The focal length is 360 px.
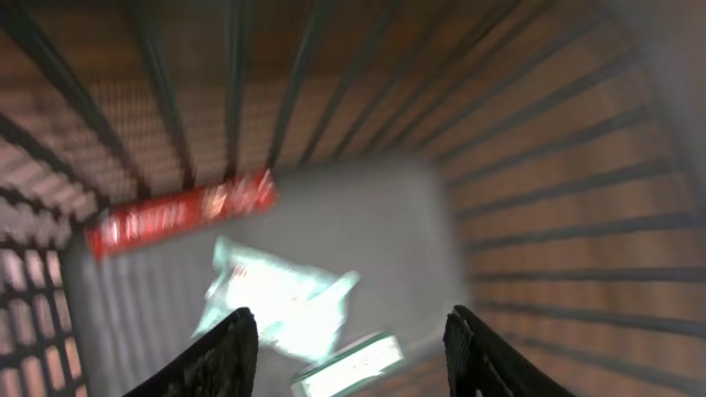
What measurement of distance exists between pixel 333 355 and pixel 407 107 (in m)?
0.24

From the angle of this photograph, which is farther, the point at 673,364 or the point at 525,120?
the point at 525,120

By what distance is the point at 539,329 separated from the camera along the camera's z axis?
1.056 ft

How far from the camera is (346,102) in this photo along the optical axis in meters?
0.27

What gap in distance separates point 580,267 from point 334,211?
0.23 meters

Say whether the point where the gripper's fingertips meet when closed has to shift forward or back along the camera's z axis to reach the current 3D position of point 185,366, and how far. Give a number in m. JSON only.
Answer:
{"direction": "back", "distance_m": 0.032}

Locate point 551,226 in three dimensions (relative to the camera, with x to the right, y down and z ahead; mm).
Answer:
(168, 23, 303)

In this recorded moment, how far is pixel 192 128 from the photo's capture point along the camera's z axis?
233 millimetres

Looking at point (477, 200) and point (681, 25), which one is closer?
point (681, 25)

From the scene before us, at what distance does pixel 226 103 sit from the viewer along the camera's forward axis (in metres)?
0.22

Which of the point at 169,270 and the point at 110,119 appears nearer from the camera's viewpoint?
the point at 110,119

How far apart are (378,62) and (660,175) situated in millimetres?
198

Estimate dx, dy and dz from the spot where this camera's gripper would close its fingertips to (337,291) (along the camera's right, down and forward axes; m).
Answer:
(-0.016, 0.059, 0.266)

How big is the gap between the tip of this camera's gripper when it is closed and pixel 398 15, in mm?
166

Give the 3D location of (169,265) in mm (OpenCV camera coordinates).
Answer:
(-163, 58, 315)

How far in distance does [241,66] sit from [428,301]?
0.31 m

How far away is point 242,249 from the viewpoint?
13.30 inches

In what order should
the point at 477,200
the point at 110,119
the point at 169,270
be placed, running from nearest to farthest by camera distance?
1. the point at 110,119
2. the point at 169,270
3. the point at 477,200

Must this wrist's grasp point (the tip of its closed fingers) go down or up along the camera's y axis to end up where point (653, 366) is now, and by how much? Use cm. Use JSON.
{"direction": "down", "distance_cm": 7.7}

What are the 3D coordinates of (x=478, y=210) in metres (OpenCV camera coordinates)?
(0.129, 0.011, 0.369)

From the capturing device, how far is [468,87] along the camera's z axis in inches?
12.00

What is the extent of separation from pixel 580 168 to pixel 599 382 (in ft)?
0.54

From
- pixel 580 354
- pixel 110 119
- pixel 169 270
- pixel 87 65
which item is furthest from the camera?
pixel 169 270

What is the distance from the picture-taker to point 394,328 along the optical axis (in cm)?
37.3

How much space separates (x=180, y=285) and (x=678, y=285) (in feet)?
1.24

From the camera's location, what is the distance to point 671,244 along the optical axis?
234 mm

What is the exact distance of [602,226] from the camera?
0.27m
